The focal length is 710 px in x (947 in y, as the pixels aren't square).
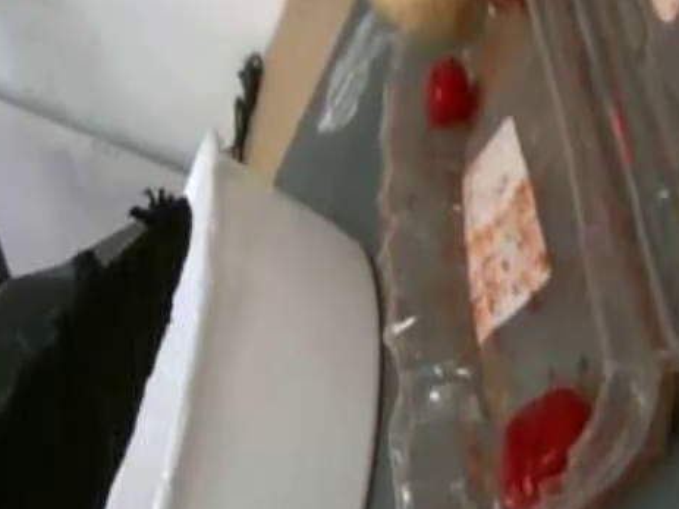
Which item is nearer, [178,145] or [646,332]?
[646,332]

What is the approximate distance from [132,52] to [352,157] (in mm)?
623

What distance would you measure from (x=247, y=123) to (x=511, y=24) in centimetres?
66.7

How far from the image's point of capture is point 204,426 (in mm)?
282

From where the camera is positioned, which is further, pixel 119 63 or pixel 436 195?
pixel 119 63

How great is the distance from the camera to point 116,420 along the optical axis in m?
0.106

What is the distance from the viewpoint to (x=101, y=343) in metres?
0.103

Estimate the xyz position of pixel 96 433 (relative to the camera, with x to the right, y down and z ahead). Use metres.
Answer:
(-0.032, 0.018, 0.101)

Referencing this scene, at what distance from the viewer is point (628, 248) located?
170 mm

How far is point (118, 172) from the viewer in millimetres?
1095

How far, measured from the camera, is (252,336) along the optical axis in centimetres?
30.1

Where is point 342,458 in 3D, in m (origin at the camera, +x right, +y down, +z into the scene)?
(0.003, 0.067, 0.317)

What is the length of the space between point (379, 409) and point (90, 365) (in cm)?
24.1

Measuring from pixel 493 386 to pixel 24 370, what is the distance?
6.84 inches

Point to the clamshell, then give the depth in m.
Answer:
(604, 135), 0.185 m

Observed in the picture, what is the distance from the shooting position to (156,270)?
119mm

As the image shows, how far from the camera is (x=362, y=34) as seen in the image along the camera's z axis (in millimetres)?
465

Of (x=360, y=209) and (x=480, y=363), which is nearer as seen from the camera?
(x=480, y=363)
